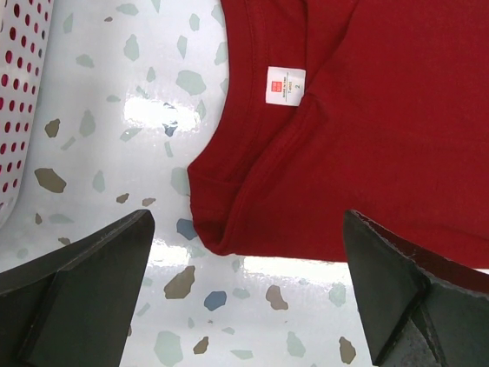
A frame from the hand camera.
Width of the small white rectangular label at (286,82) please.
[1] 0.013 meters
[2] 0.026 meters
[2]
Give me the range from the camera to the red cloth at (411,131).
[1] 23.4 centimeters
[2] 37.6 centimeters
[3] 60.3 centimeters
[1]
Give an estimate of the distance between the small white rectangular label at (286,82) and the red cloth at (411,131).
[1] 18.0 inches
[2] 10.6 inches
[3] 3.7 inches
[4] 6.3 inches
[3]
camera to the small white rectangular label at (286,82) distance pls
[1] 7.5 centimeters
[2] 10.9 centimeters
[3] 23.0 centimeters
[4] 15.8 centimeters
[3]
